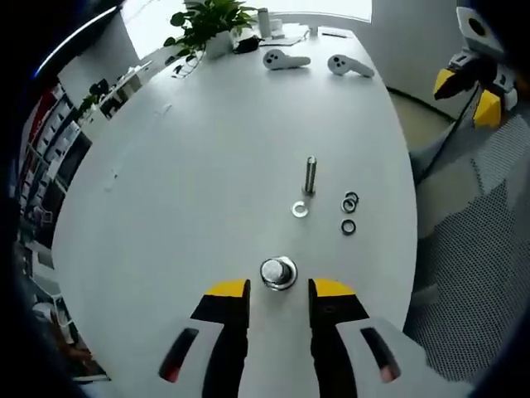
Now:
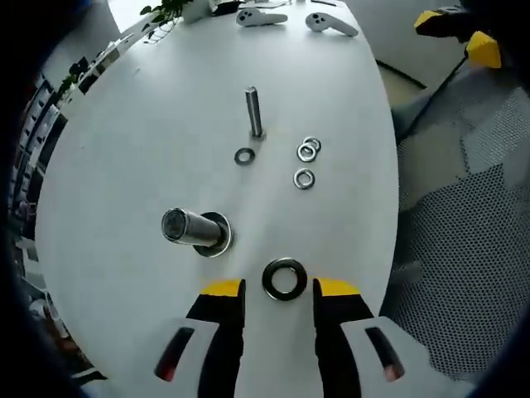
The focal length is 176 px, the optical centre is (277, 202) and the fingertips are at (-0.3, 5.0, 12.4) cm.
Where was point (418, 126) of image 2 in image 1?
[434, 168]
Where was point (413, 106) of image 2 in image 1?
[429, 151]
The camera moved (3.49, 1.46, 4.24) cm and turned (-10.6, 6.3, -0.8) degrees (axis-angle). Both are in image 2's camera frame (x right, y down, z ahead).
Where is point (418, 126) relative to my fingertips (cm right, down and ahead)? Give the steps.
In image 1: (434, 168)
Lens distortion: too large to triangulate
Depth by eye ≈ 15.7 cm
Right of the camera ≈ 18.2 cm
Down from the camera ≈ -9.8 cm
From the fingertips = (right, down, depth) − fingertips = (18.2, -9.8, 15.7) − (-0.3, 5.0, 12.4) = (18.5, -14.8, 3.3) cm
Between the fingers? no
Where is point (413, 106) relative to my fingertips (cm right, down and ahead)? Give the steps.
In image 1: (429, 151)
Lens distortion: too large to triangulate
Depth by eye ≈ 15.4 cm
Right of the camera ≈ 17.9 cm
Down from the camera ≈ -12.6 cm
From the fingertips = (right, down, depth) − fingertips = (17.9, -12.6, 15.4) − (-0.3, 5.0, 12.4) = (18.2, -17.6, 3.0) cm
Between the fingers? no
